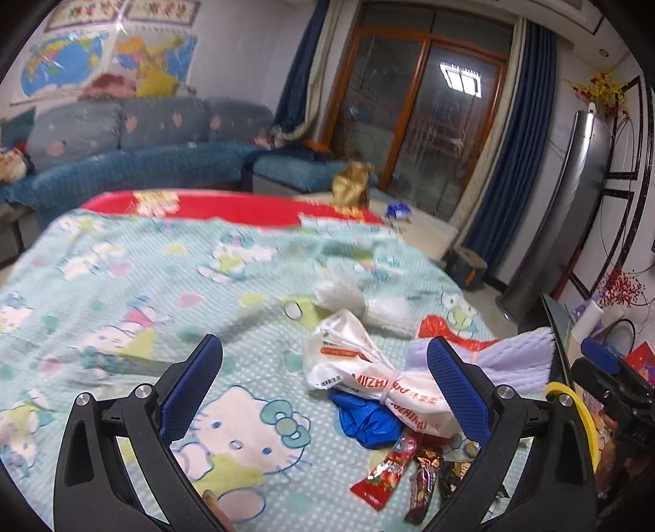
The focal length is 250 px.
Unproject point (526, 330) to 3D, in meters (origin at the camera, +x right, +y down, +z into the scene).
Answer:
(1.119, 0.346, 1.041)

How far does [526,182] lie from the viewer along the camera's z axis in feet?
4.786

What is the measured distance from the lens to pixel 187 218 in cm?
43.2

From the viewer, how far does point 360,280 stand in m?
0.334

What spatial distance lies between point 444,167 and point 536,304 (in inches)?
63.02

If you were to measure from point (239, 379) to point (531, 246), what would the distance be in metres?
2.083

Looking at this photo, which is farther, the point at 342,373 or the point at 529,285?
the point at 529,285

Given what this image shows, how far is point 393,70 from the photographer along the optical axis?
6.312 feet

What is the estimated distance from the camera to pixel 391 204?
1.379m

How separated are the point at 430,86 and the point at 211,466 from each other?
284.9 cm

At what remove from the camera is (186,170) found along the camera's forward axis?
151.9 cm

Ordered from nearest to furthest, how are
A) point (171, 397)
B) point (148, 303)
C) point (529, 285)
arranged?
1. point (171, 397)
2. point (148, 303)
3. point (529, 285)

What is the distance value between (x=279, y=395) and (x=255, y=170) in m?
2.002

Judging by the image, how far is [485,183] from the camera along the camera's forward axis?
5.443 ft

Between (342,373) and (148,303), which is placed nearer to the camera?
(342,373)

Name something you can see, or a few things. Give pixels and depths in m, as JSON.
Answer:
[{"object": "white plastic bag", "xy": [367, 376], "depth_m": 0.185}, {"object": "Hello Kitty blanket", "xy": [123, 294], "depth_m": 0.227}]

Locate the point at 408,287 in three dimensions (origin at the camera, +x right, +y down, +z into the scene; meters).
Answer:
(0.128, 0.029, 0.374)

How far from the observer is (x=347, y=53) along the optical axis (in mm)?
2025
